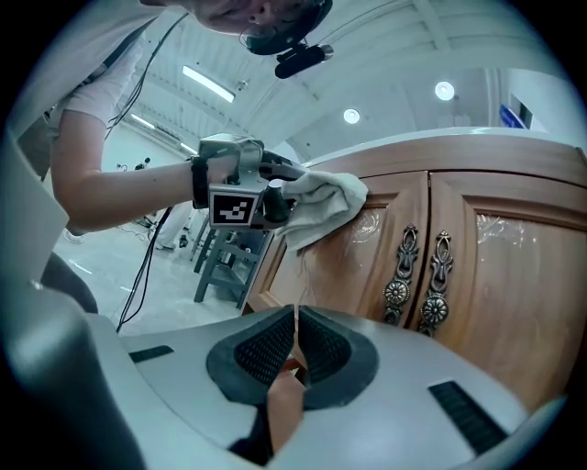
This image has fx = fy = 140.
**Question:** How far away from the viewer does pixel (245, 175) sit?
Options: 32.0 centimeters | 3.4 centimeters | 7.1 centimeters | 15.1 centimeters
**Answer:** 15.1 centimeters

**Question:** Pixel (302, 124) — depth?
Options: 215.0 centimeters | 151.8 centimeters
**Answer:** 215.0 centimeters

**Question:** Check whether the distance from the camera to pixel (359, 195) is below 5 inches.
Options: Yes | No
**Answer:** No

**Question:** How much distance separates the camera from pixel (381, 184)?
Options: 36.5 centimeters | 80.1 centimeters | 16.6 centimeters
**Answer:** 16.6 centimeters

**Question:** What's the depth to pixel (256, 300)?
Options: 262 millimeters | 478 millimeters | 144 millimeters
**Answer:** 262 millimeters

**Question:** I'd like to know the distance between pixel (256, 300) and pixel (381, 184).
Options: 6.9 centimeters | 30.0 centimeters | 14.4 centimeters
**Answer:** 30.0 centimeters

